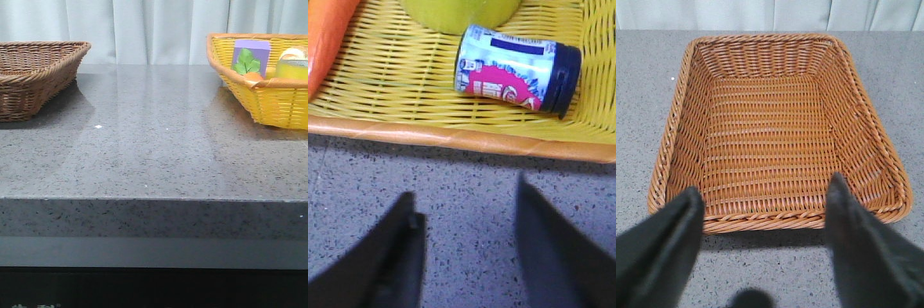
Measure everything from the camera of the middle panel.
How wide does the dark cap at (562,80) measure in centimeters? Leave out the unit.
1.7

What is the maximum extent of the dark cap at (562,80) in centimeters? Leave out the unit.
4.4

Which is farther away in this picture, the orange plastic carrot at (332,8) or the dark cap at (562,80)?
orange plastic carrot

